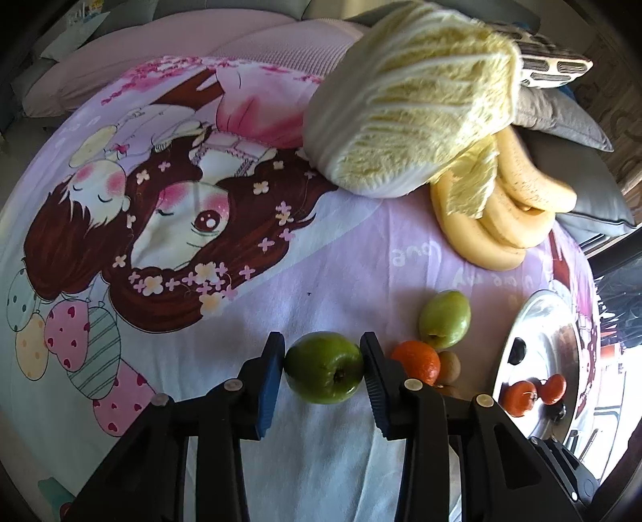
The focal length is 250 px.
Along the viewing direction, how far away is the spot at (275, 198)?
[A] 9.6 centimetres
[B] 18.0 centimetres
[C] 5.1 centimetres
B
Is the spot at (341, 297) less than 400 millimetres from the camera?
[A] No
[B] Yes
B
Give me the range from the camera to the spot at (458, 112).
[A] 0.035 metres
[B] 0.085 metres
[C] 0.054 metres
B
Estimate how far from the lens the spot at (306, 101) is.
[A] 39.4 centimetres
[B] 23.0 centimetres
B
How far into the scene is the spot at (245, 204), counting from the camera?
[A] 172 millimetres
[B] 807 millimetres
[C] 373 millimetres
A
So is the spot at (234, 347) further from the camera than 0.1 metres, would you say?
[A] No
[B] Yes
B
